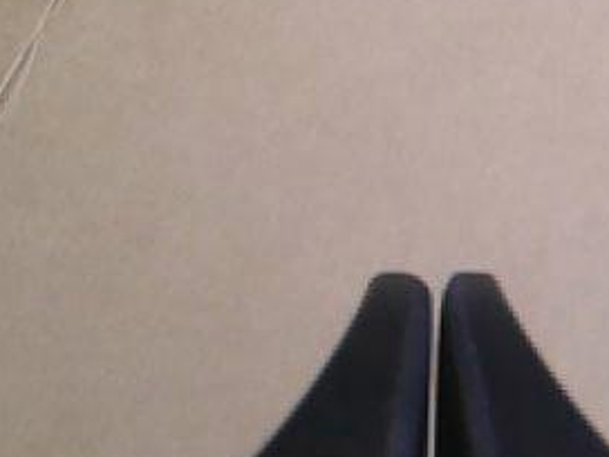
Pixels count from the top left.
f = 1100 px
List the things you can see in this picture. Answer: plain tan surface, thin pale lines, dark gripper fingers
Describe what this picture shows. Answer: Two dark gripper fingers, nearly closed, reach in from the bottom over a plain tan surface with thin pale lines in the top left corner.
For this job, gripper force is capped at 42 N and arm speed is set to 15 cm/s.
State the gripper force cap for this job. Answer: The gripper force is capped at 42 N.
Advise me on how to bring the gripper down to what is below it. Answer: Lower it slowly and stop at light contact so the fingertips don't press into or scrape the flat surface.
Camera-to-point at pixel (446, 23) range? Answer: ~0.355 m
